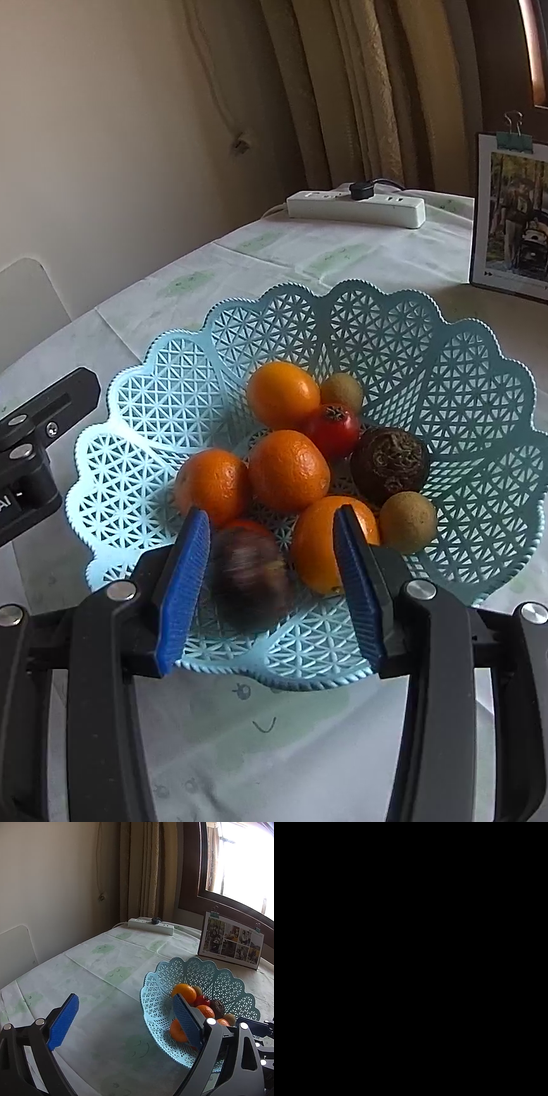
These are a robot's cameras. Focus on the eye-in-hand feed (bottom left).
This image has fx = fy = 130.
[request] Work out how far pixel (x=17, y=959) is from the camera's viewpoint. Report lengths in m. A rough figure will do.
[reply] 0.39 m
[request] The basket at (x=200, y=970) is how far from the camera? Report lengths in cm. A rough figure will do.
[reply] 25 cm
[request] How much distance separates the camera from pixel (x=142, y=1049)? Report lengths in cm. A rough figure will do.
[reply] 14 cm
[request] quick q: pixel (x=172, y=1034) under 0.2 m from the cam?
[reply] Yes
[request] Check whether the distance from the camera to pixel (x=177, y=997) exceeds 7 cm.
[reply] Yes
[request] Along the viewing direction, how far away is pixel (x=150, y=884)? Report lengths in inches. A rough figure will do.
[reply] 26 in
